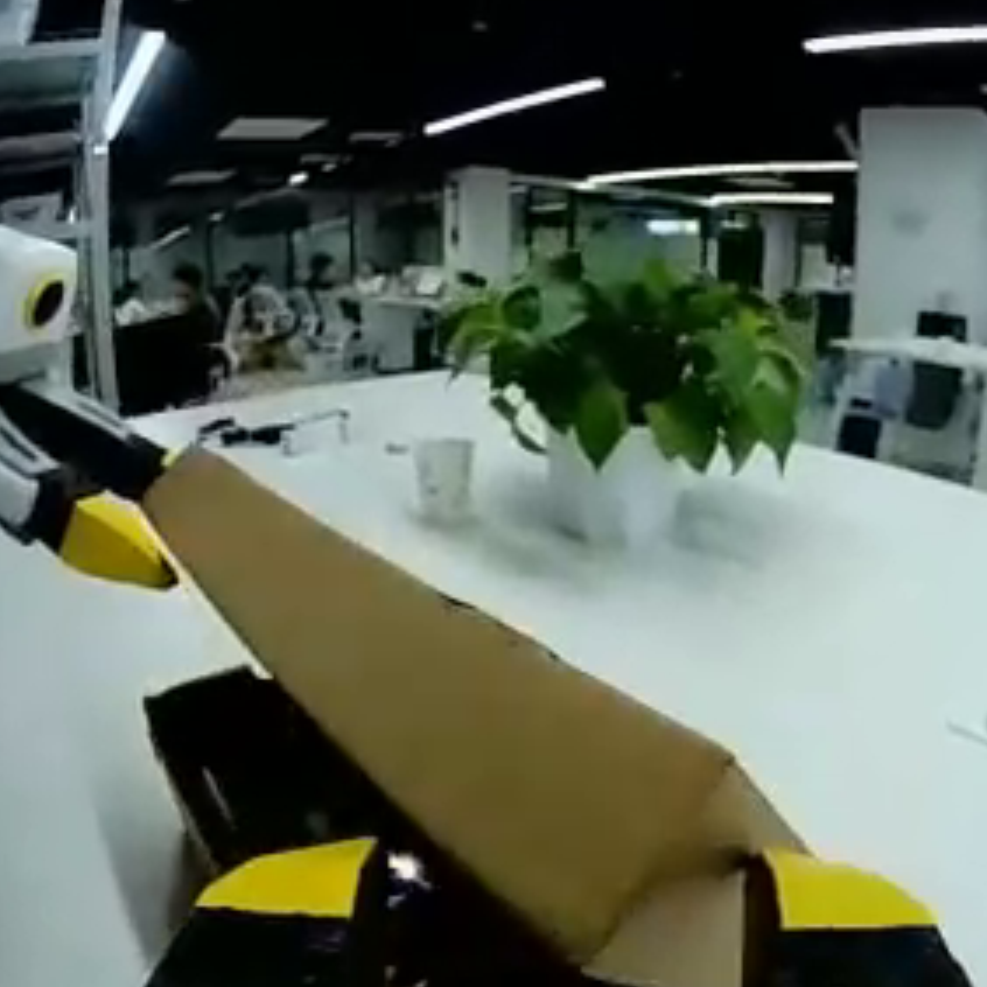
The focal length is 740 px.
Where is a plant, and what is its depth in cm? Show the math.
Pixel: (691, 362)
Edges: (447, 348), (803, 379)
Size in the image = sqrt((803 - 447)**2 + (379 - 348)**2) = 357 px
Actual size ~ 35.5 cm
Distance from the camera = focal length * actual size / size in the image = 740 * 35.5 / 357 = 73.6 cm
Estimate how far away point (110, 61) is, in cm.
149.4
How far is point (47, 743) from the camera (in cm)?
39.8
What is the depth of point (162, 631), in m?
0.562
